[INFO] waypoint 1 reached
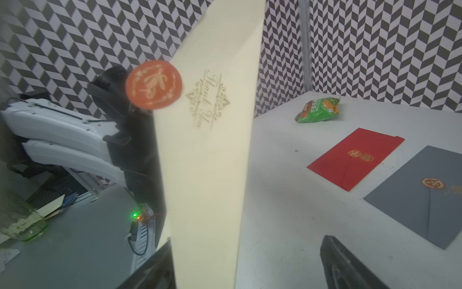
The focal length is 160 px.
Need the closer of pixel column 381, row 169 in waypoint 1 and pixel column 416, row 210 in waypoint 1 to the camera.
pixel column 416, row 210 in waypoint 1
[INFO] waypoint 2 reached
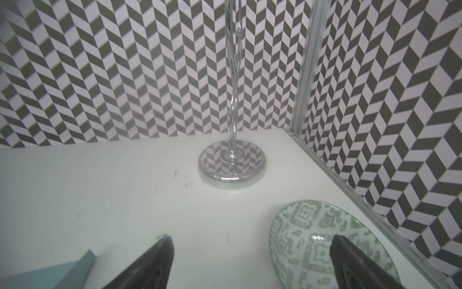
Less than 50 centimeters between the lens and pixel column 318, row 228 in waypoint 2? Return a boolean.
true
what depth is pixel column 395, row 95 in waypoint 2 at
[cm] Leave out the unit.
27.3
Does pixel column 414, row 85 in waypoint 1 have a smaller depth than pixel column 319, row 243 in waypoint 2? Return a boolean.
false
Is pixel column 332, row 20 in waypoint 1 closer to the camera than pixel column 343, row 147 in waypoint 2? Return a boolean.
false
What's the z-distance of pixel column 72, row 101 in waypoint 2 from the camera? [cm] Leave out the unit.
36.2
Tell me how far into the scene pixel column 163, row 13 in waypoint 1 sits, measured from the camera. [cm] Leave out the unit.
48.4
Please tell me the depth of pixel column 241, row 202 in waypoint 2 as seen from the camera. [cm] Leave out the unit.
27.1
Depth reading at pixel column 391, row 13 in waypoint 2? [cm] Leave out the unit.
26.9
